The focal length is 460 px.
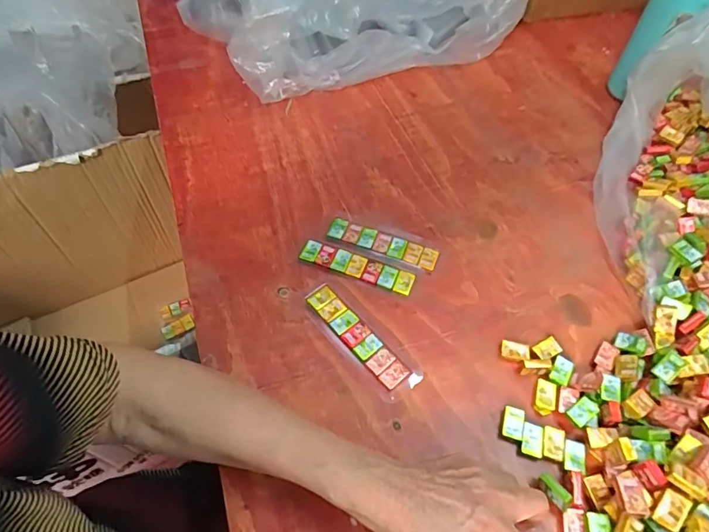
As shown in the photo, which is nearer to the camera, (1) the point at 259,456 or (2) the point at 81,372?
(2) the point at 81,372

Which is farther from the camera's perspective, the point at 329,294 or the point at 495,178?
the point at 495,178

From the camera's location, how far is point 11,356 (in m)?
0.246

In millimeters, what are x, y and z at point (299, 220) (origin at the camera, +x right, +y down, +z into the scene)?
(-62, -51, 520)

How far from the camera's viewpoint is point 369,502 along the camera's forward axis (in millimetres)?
305

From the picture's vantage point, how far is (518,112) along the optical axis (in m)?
0.639

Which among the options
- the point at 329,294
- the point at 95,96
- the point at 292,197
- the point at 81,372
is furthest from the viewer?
the point at 95,96

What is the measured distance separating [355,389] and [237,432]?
0.122 meters

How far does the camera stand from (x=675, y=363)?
0.398m

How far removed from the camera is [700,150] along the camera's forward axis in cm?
56.1

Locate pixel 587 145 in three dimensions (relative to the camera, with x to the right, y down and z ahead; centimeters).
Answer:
(30.2, -15.6, 59.9)

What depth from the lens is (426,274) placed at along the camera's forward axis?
475 millimetres

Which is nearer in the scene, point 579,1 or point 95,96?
point 579,1

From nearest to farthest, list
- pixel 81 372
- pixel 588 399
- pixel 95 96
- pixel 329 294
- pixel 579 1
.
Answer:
pixel 81 372 < pixel 588 399 < pixel 329 294 < pixel 579 1 < pixel 95 96

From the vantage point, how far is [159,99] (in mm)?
642

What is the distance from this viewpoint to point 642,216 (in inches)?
20.35

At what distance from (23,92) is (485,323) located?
911mm

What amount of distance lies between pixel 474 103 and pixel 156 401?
0.554 meters

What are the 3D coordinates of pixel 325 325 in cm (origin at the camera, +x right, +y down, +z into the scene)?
(-2.8, 5.7, 44.4)

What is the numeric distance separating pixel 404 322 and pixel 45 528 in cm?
30.8

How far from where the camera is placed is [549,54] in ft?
2.400

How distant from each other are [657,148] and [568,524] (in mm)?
454

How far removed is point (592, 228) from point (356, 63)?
0.383 m
